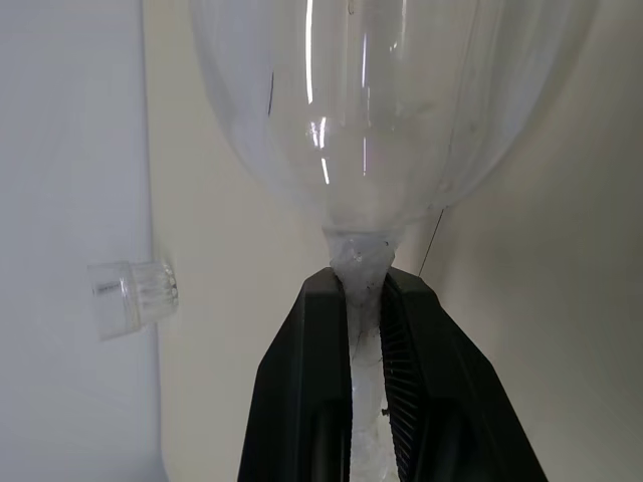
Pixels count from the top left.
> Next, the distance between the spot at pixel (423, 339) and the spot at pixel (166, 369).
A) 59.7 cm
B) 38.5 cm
A) 59.7 cm
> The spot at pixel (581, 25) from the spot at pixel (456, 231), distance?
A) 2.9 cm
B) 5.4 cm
B) 5.4 cm
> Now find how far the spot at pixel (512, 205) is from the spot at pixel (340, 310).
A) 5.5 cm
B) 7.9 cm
A) 5.5 cm
